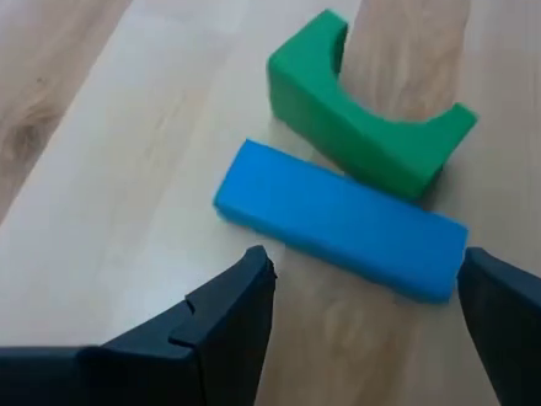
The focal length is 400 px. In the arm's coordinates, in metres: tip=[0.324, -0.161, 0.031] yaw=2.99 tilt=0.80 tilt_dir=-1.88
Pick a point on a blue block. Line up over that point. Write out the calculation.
Blue block: pixel (341, 235)
Going straight down, the gripper lands at: (357, 277)
Offset right in the picture ≈ -0.006 m
Offset up in the picture ≈ 0.011 m
Picture right, in the arm's axes = (cos(yaw), sin(yaw)) = (cos(2.99), sin(2.99)) = (-0.989, 0.151)
Picture up, in the arm's axes = (-sin(yaw), cos(yaw)) = (-0.151, -0.989)
Move = offset right * picture right + offset up * picture up = -0.006 * (-0.989, 0.151) + 0.011 * (-0.151, -0.989) = (0.004, -0.012) m
New position = tip + move = (0.324, -0.161) + (0.004, -0.012) = (0.328, -0.173) m
Length of the move = sqrt(0.004^2 + (-0.012)^2) = 0.013 m
Lined up before the move (within 0.02 m)? 0.013 < 0.02, so yes
